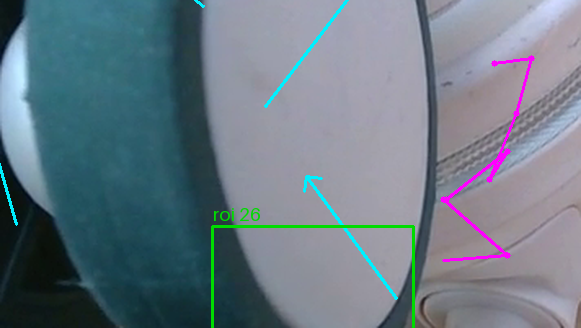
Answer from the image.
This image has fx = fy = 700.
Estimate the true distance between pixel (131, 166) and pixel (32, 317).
5.0 centimetres
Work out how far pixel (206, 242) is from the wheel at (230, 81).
1.4 centimetres
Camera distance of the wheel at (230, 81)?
6.0 centimetres
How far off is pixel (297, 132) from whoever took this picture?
6.9 centimetres
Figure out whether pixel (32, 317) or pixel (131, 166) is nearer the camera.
pixel (131, 166)
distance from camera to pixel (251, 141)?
6.3 centimetres
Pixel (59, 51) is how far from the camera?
5.7 centimetres
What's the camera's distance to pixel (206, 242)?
5.7 centimetres
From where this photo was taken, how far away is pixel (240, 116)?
6.1 centimetres
